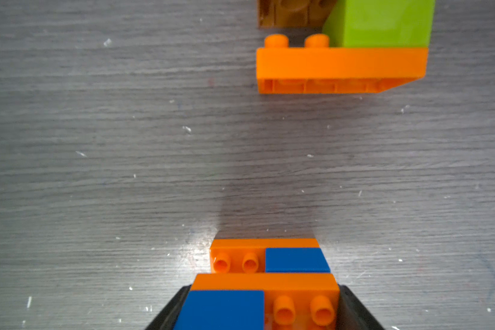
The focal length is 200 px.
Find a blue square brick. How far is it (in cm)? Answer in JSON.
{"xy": [217, 313], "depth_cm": 7.5}
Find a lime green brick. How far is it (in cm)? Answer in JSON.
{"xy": [363, 23], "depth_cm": 7.1}
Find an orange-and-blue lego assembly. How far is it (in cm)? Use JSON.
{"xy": [271, 307], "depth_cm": 8.5}
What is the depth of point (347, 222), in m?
0.120
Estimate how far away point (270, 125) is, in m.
0.108
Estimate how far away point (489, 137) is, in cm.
10.9
